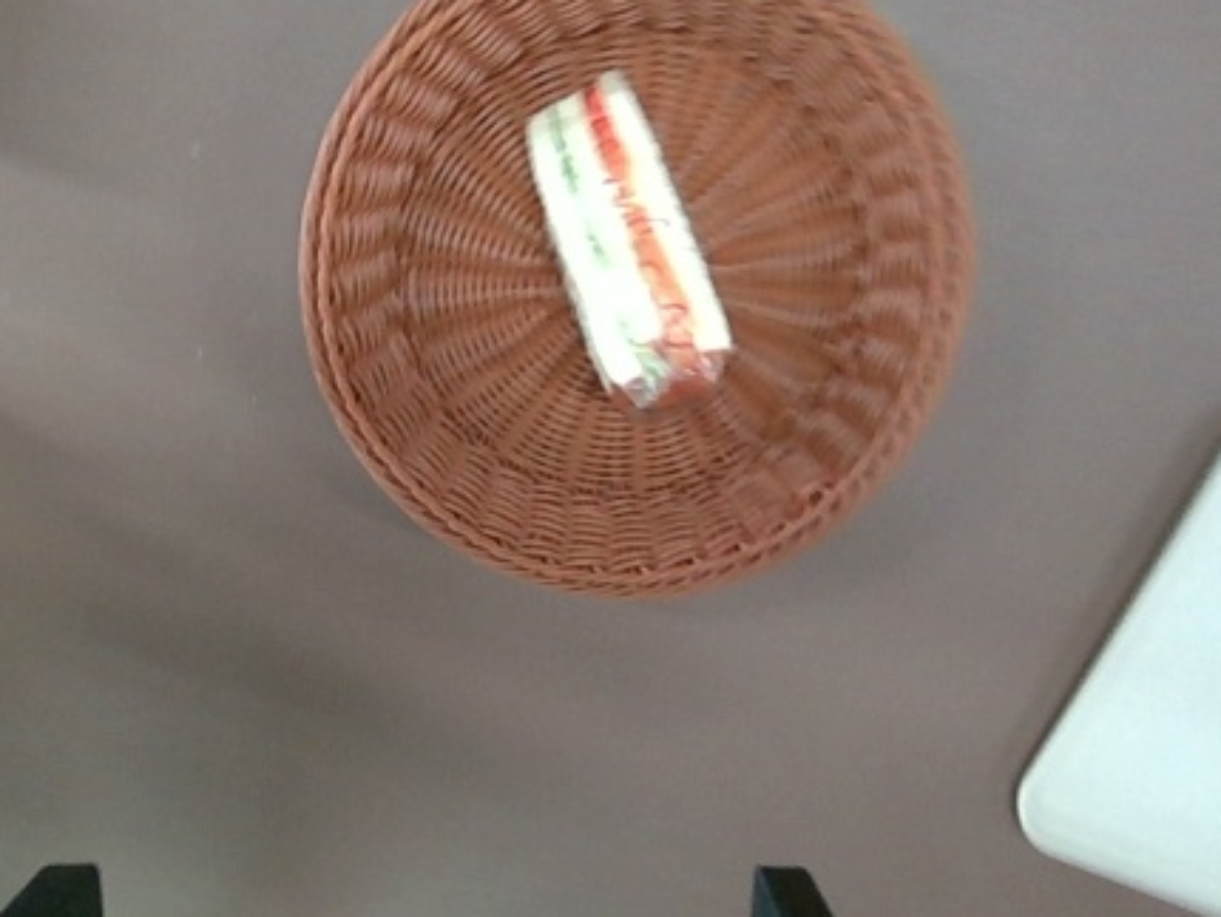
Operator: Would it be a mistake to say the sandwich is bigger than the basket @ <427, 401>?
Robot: yes
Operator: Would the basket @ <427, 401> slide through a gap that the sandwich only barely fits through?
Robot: no
